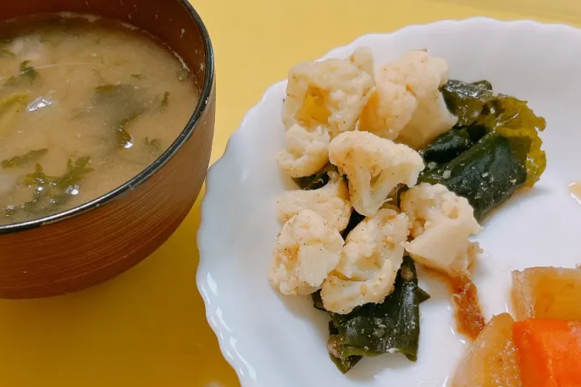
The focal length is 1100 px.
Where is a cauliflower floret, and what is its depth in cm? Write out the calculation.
Location: (367, 262)
Endpoints: (334, 312), (400, 212)
Size in the image = √((400 − 334)² + (312 − 212)²) = 120 px
Actual size ≈ 3.8 cm
Depth = focal length × actual size ÷ size in the image = 1100 × 3.8 ÷ 120 = 34.8 cm
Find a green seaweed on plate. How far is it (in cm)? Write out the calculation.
Location: (379, 323)
Endpoints: (330, 356), (425, 292)
Size in the image = √((425 − 330)² + (356 − 292)²) = 115 px
Actual size ≈ 3.7 cm
Depth = focal length × actual size ÷ size in the image = 1100 × 3.7 ÷ 115 = 35.4 cm
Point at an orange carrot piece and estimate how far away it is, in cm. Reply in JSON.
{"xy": [560, 366], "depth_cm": 32.1}
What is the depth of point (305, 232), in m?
0.342
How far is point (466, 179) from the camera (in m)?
0.378
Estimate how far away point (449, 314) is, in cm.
36.7
